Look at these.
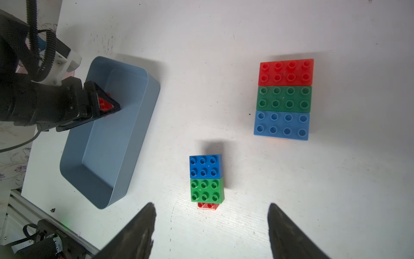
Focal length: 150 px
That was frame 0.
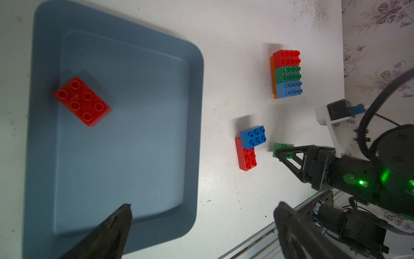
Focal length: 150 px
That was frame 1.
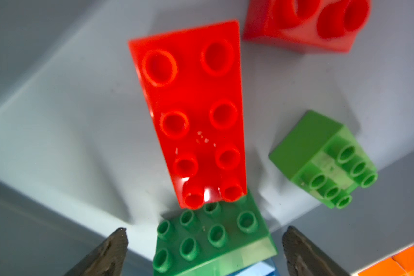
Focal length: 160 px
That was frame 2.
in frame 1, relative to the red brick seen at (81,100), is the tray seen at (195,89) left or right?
right
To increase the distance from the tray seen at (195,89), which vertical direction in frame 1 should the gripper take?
down
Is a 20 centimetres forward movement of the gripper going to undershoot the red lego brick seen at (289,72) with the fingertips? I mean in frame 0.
no
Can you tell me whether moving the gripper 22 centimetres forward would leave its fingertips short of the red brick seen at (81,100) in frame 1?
no
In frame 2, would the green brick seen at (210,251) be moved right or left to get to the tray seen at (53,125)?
left
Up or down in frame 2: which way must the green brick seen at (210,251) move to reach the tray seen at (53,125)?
up
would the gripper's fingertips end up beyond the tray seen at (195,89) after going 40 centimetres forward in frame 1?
yes
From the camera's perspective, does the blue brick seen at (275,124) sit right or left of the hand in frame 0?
right
